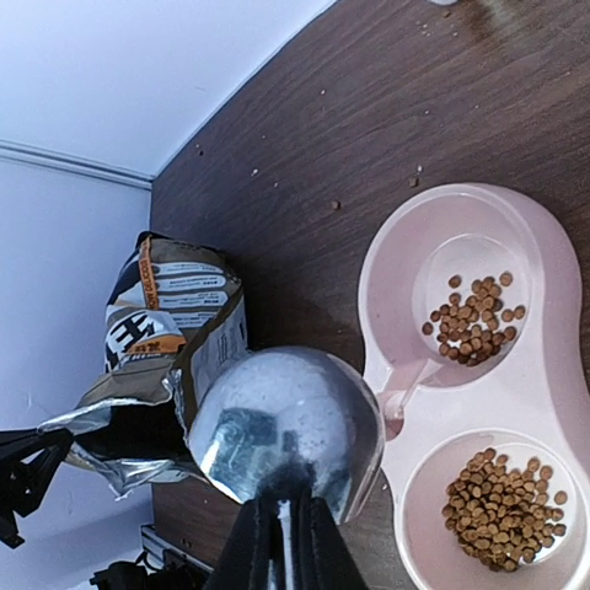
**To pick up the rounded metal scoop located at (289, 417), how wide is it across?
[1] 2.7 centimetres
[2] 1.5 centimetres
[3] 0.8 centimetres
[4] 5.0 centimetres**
[4]

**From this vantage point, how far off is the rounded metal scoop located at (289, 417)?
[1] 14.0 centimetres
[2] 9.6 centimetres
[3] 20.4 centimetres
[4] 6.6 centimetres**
[2]

